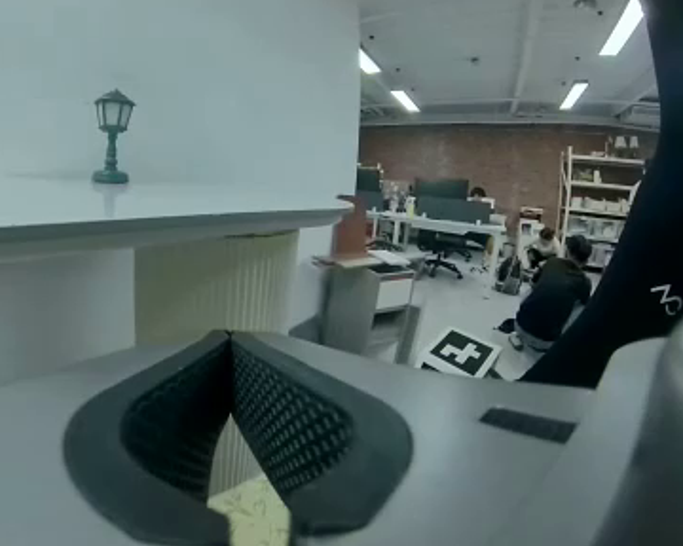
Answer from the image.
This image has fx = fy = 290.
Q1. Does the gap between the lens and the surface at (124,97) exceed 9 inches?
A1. Yes

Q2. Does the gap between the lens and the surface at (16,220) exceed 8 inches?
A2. No

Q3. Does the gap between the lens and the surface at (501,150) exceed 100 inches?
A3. Yes

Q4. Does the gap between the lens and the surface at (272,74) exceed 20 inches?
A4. Yes

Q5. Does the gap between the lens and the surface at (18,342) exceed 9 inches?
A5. Yes

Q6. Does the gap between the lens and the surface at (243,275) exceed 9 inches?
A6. Yes

